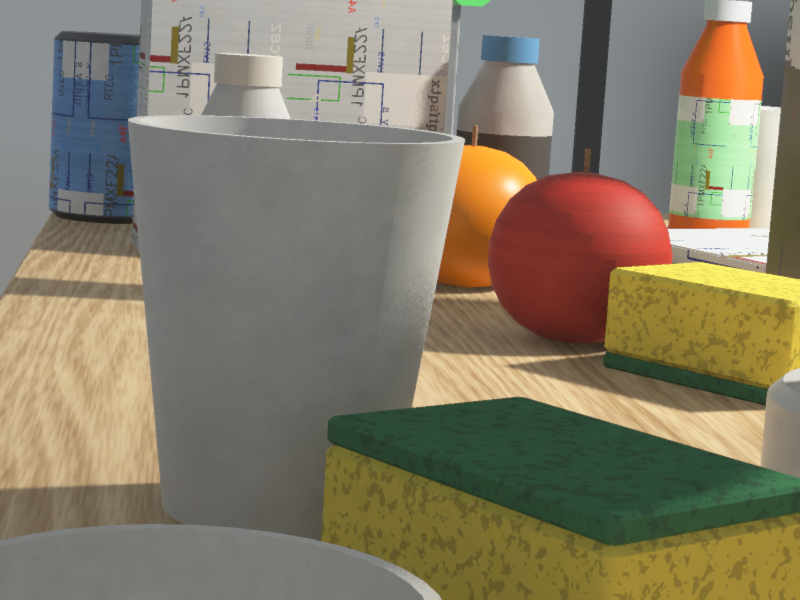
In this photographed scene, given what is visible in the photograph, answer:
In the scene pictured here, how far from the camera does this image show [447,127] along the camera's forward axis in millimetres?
1192

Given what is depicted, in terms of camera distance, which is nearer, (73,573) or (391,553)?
(73,573)

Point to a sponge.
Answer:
(704, 327)

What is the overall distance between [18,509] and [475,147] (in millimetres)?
469

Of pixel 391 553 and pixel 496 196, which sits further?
pixel 496 196

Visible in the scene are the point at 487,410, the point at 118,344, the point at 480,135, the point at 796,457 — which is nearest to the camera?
the point at 487,410

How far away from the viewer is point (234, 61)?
0.799 metres

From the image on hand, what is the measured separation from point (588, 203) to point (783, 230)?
145 millimetres

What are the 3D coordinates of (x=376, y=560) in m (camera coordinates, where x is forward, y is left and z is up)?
(0.327, 0.004, -0.047)

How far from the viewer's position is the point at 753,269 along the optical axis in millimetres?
997

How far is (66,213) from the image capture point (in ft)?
3.537

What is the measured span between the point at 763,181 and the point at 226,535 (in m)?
0.959

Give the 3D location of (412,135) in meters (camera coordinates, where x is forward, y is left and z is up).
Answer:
(0.493, -0.003, 0.044)

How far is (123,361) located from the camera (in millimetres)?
665

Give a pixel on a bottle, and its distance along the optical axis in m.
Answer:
(717, 124), 1.168 m

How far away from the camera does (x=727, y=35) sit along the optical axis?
1170 millimetres

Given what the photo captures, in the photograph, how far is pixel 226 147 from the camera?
0.427m

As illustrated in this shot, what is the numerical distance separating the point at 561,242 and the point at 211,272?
31.2 cm

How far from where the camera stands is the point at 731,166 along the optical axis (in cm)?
117.2
